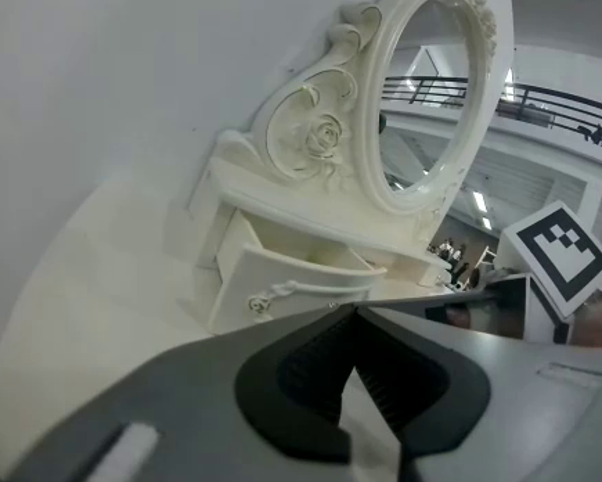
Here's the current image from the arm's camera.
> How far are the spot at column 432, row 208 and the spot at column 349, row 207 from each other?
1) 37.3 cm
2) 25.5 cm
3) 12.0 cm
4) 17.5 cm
1
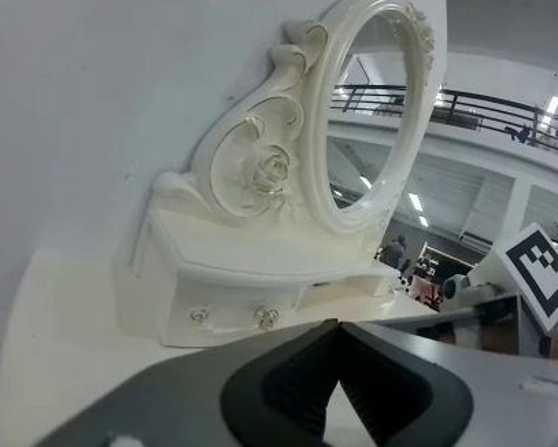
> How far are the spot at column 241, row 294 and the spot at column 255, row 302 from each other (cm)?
2.3 cm
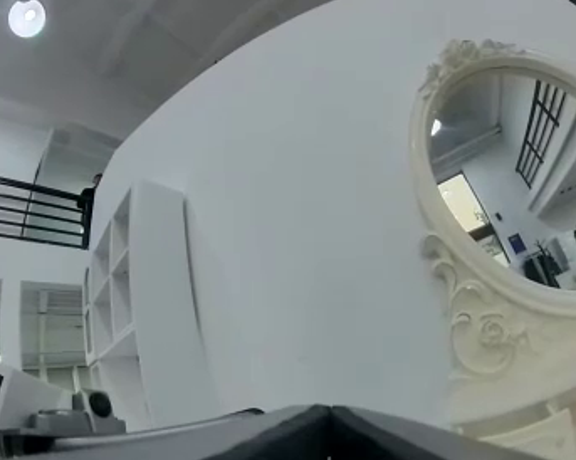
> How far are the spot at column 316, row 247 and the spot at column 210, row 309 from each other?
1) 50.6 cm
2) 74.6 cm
1
